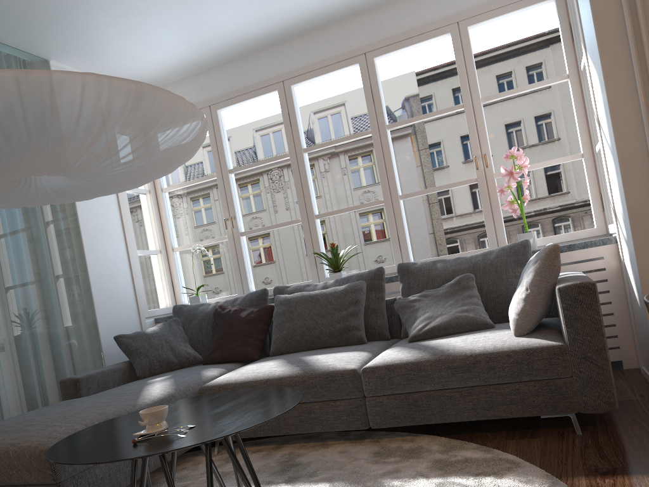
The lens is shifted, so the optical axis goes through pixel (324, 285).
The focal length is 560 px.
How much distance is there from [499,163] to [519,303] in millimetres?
56298

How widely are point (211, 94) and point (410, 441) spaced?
335 cm

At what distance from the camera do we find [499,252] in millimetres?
3361

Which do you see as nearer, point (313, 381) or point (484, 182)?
point (313, 381)

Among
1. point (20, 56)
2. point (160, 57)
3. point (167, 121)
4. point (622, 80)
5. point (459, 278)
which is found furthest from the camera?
point (160, 57)

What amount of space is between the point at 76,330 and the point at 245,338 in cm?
121

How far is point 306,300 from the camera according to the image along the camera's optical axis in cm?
365

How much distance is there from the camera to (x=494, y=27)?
25.0m

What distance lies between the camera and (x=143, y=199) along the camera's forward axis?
39.6 m

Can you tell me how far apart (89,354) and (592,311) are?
10.6 ft

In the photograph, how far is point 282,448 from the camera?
301 centimetres

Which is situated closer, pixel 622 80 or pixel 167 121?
pixel 167 121

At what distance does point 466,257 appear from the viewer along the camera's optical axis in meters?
3.46

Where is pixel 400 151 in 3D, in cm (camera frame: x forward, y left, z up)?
(5853, -798, 1403)

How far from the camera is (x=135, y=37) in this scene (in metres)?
3.96

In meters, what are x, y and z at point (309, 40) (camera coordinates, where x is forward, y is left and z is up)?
(4.33, 0.12, 1.89)

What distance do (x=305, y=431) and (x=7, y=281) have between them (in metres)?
2.09

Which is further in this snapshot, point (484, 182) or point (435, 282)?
point (484, 182)

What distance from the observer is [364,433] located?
301 cm

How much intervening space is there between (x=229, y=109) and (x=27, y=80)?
39606 millimetres

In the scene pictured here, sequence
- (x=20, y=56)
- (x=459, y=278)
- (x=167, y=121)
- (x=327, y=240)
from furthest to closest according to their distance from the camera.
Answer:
(x=327, y=240) → (x=20, y=56) → (x=459, y=278) → (x=167, y=121)

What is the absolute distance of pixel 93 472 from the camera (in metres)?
2.38

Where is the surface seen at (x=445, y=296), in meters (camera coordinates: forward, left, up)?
(3.24, -0.70, -0.06)
